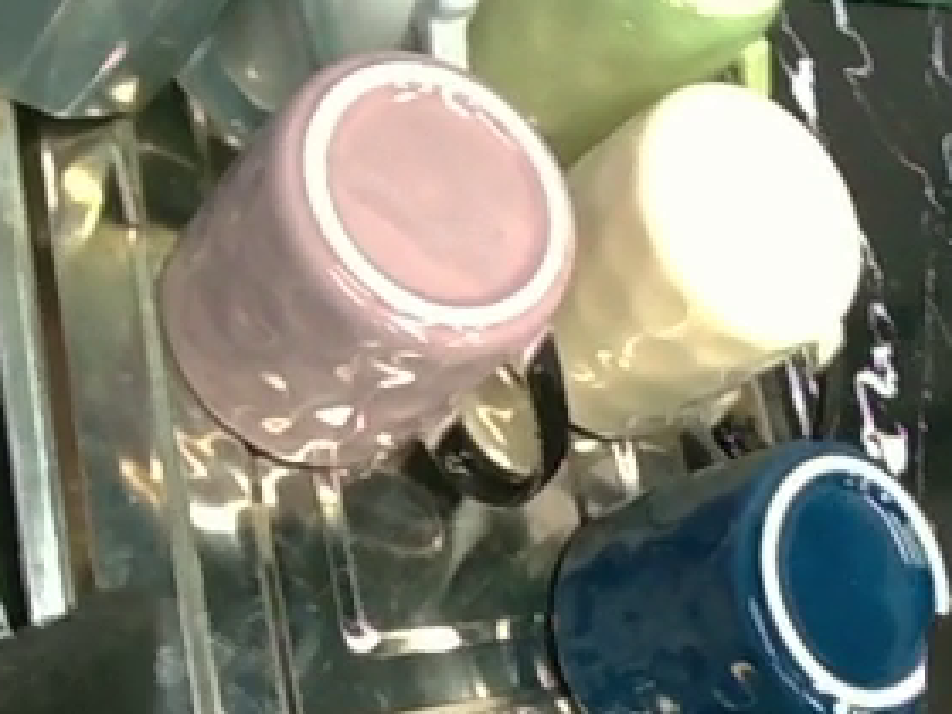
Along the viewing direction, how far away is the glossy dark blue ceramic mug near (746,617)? Approximately 341 millimetres
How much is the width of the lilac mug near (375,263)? Approximately 99 millimetres
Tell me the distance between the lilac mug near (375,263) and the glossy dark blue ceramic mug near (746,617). Approximately 129 millimetres
